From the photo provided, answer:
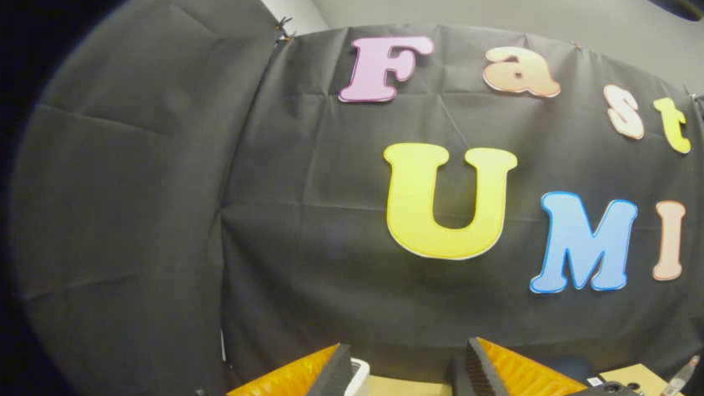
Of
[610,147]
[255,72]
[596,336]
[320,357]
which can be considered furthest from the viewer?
[255,72]

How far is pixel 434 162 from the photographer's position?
2.289 feet

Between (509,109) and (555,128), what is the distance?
0.160m

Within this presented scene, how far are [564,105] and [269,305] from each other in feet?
3.933

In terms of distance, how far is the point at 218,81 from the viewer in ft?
2.394

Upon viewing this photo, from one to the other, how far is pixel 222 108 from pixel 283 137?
24.9cm

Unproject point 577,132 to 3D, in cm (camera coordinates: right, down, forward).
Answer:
(66.4, -25.9, 57.5)

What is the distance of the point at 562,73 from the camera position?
609mm

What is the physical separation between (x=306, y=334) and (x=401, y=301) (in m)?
0.345

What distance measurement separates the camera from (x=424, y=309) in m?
0.623

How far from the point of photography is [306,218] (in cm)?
75.1

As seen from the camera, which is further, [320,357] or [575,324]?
[575,324]

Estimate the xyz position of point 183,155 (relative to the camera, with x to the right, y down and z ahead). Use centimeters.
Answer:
(-47.9, -14.6, 63.2)

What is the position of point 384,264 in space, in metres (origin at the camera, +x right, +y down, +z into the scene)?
(0.081, 0.197, 0.669)

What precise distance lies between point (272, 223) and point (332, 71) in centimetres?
62.4

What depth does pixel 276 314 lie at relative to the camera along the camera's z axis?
76.4cm

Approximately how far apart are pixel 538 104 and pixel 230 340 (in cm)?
145.4

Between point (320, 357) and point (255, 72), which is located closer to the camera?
point (320, 357)

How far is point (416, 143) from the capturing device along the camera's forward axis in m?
0.726

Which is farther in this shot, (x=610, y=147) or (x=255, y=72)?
(x=255, y=72)

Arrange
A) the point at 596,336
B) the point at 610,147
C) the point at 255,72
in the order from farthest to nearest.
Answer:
the point at 255,72 → the point at 610,147 → the point at 596,336

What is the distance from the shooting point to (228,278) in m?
0.820

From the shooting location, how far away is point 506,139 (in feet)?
2.130
